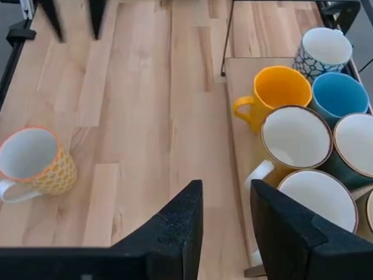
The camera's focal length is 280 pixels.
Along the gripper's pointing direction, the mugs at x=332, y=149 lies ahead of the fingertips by 0.227 m.
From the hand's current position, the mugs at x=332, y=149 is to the right.
